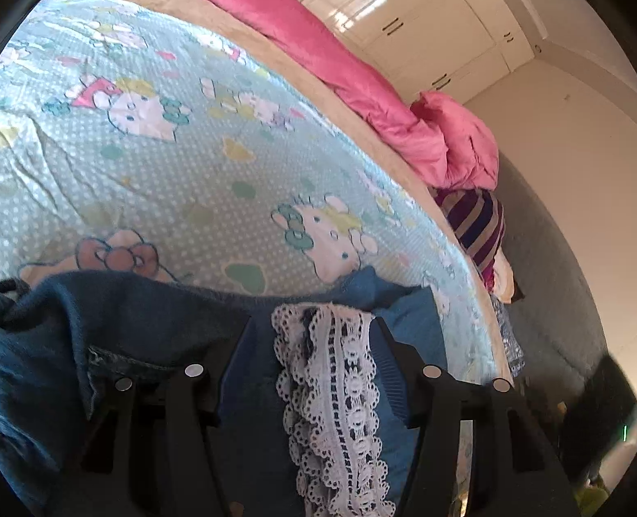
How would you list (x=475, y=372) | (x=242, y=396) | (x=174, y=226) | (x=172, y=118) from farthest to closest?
1. (x=475, y=372)
2. (x=172, y=118)
3. (x=174, y=226)
4. (x=242, y=396)

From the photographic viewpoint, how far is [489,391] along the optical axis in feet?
0.196

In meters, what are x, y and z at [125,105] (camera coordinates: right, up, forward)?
(-0.153, 0.123, 0.126)

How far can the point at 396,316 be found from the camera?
200 mm

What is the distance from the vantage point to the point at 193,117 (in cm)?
17.8

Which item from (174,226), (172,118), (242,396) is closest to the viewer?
(242,396)

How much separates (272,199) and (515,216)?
162.6 centimetres

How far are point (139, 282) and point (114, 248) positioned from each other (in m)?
0.039

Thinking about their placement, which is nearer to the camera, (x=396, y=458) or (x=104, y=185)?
(x=104, y=185)

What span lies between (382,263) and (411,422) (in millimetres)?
234

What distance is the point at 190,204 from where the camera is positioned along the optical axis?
0.144m

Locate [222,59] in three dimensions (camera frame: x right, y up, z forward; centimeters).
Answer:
(-14.2, 30.0, 26.9)

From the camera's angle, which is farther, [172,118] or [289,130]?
[289,130]

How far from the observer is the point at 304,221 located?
222mm

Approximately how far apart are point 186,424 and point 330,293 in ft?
0.490

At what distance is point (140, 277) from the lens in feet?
0.269

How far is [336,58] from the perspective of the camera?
61.7cm

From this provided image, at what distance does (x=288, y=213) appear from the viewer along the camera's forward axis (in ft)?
0.690

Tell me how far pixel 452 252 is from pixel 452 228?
338 millimetres

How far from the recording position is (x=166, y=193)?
13.4 cm

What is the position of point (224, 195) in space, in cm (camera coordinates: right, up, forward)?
(-6.7, 4.5, 16.8)

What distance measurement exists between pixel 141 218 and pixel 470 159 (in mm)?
1130
